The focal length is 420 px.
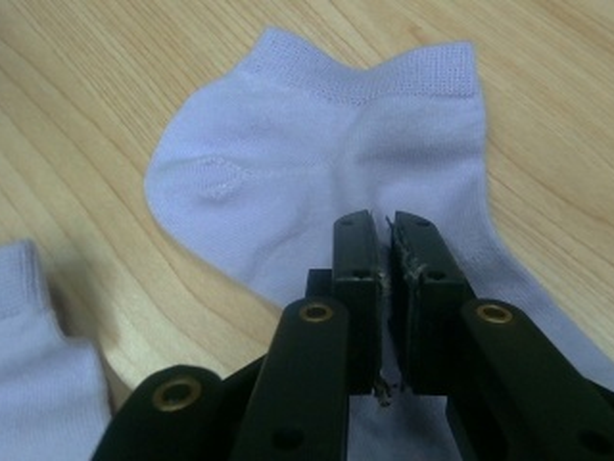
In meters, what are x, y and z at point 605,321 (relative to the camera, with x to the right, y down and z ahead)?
(0.079, 0.024, 0.104)

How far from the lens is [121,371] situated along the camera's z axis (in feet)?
0.359

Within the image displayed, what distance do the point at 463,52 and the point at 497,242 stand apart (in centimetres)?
6.3

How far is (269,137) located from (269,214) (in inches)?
1.25

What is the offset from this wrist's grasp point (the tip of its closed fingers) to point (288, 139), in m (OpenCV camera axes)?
(-0.023, -0.033, 0.010)

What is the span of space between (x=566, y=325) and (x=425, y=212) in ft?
0.163

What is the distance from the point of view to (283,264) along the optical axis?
0.098 metres

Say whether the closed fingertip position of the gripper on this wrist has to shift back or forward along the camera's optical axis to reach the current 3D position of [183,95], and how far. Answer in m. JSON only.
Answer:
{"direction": "forward", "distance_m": 0.024}

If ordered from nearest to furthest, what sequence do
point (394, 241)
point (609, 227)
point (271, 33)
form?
point (394, 241), point (609, 227), point (271, 33)

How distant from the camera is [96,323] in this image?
0.114 m

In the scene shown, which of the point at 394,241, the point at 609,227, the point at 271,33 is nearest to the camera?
the point at 394,241

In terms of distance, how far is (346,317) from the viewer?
0.068 metres

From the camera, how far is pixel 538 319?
0.095 metres

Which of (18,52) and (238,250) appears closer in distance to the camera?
(238,250)

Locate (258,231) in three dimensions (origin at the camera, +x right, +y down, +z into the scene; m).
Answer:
(-0.012, 0.000, 0.105)

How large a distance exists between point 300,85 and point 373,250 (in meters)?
0.068

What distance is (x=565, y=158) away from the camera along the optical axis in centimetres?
11.9

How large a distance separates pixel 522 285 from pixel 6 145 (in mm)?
153

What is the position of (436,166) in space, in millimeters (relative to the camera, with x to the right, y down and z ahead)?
(31, -16, 98)

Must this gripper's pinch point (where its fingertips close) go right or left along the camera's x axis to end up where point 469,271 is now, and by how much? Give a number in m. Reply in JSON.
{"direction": "right", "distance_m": 0.019}

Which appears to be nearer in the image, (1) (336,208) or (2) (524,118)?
(1) (336,208)

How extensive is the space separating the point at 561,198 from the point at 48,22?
176mm

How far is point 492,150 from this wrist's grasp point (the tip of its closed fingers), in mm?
50

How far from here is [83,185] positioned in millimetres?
127

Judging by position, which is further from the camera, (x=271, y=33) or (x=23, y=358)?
(x=271, y=33)

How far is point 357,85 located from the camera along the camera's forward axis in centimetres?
12.6

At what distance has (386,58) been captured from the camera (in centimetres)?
13.5
